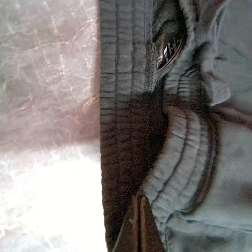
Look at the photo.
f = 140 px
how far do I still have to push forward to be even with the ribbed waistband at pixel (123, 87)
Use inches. 2.8 inches
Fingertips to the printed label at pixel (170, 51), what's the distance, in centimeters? 12.5 centimeters
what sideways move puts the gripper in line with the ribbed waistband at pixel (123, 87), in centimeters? left 1.2 centimeters
